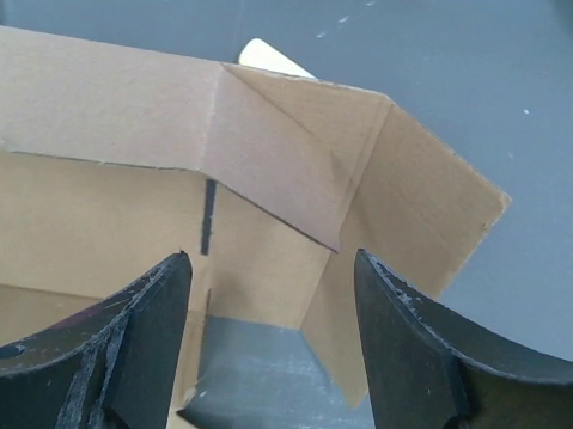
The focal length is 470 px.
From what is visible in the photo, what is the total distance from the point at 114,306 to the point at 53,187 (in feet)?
0.522

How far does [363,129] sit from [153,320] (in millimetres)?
131

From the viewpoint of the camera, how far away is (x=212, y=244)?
257mm

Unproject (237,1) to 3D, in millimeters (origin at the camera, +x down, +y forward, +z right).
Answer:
(-158, 340, -36)

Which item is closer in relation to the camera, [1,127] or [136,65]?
[1,127]

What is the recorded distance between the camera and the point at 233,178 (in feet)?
0.523

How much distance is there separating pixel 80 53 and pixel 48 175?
88 mm

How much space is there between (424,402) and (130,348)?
0.180 feet

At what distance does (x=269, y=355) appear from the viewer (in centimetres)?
30.3

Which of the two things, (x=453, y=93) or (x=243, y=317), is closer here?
(x=243, y=317)

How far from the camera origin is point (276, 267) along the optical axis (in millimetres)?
269

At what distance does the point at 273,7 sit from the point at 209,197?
185mm

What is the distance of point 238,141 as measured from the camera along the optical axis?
6.60 inches

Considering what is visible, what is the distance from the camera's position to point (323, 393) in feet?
0.996

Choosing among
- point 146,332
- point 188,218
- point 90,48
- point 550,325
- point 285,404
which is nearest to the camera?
point 146,332

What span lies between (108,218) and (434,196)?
0.538 ft

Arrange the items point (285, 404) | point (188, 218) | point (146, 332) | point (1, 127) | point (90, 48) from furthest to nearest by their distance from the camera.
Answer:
point (285, 404)
point (188, 218)
point (90, 48)
point (1, 127)
point (146, 332)

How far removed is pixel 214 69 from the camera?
0.173 metres

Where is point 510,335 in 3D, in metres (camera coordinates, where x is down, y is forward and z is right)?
(0.084, 0.327, 0.155)

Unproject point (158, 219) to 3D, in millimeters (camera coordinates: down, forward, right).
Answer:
(2, 245, -67)

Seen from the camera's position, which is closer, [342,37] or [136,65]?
[136,65]

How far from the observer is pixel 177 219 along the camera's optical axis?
24.4 cm

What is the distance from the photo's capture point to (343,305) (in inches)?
10.13
